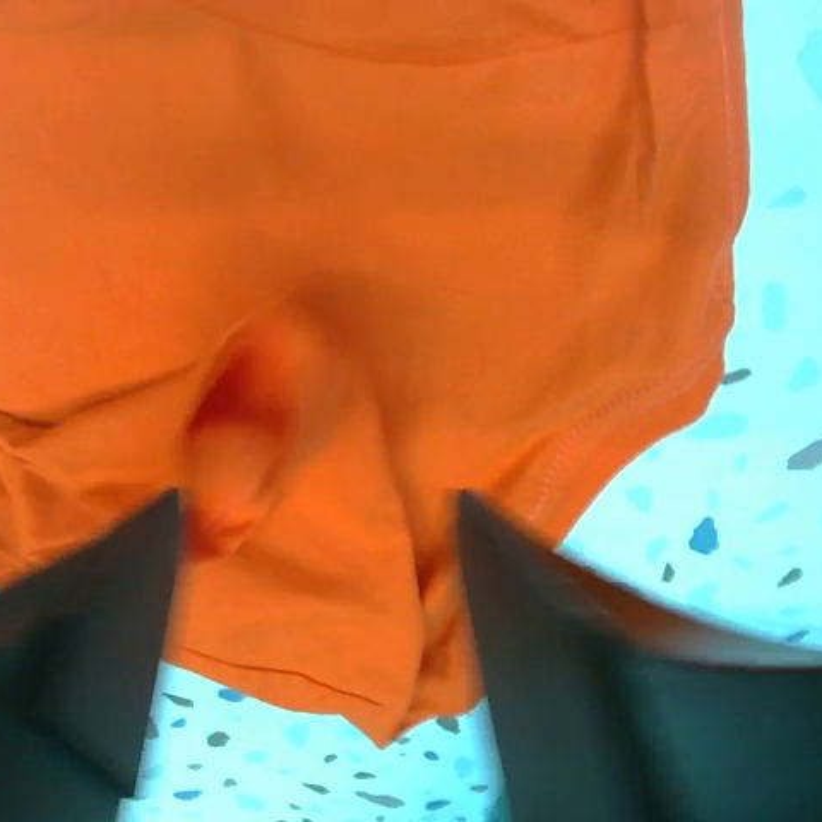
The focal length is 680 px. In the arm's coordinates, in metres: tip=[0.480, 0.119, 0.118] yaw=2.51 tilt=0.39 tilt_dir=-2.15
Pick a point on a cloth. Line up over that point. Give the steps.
Cloth: pixel (319, 266)
Going straight down, the gripper lands at: (326, 333)
Offset right in the image ~ -0.002 m
Offset up in the image ~ 0.025 m
Image right, in the arm's axes = (cos(yaw), sin(yaw)) = (cos(2.51), sin(2.51)) = (-0.807, 0.590)
Image up, in the arm's axes = (-sin(yaw), cos(yaw)) = (-0.590, -0.807)
Move = offset right * image right + offset up * image up = -0.002 * (-0.807, 0.590) + 0.025 * (-0.590, -0.807) = (-0.013, -0.021) m
Goal = tip + move = (0.480, 0.119) + (-0.013, -0.021) = (0.467, 0.098) m
Length of the move = sqrt((-0.013)**2 + (-0.021)**2) = 0.025 m
Already lined up (within 0.02 m)? 0.025 >= 0.02, so no
